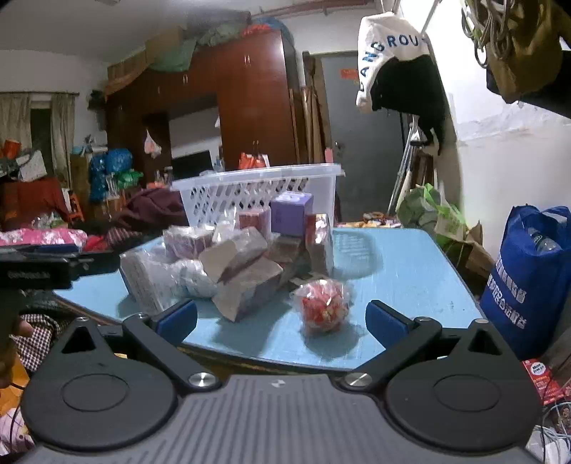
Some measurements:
table pixel ... (393, 264)
